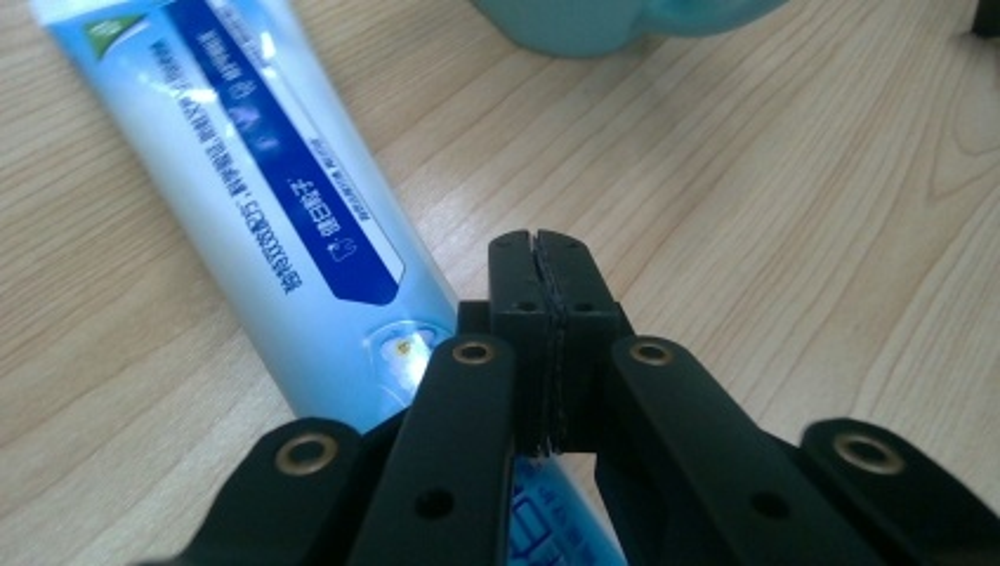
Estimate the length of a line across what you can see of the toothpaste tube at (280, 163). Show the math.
Physical size ~ 4.1 cm
Edges: (184, 227), (348, 120)
Size in the image = sqrt((348 - 184)**2 + (227 - 120)**2) = 196 px
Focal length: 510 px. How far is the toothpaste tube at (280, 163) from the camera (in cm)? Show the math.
Depth = focal length * physical size / size in the image = 510 * 4.1 / 196 = 10.7 cm
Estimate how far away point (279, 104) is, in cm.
10.9
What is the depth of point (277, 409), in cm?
11.4
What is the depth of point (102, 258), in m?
0.118
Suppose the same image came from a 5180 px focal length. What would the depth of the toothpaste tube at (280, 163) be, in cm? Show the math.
Depth = focal length * physical size / size in the image = 5180 * 4.1 / 196 = 108.4 cm
